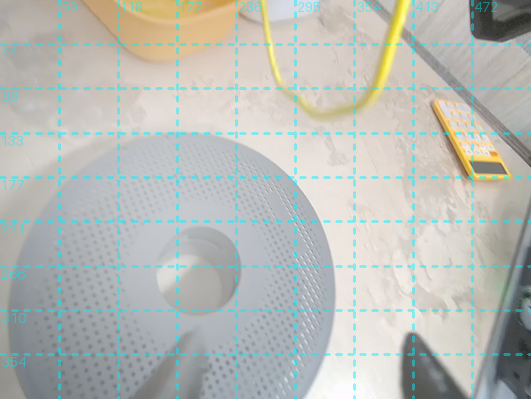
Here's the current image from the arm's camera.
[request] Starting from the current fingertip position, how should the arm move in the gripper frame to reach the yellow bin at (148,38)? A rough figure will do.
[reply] left 15 centimetres, then up 3 centimetres, then forward 30 centimetres
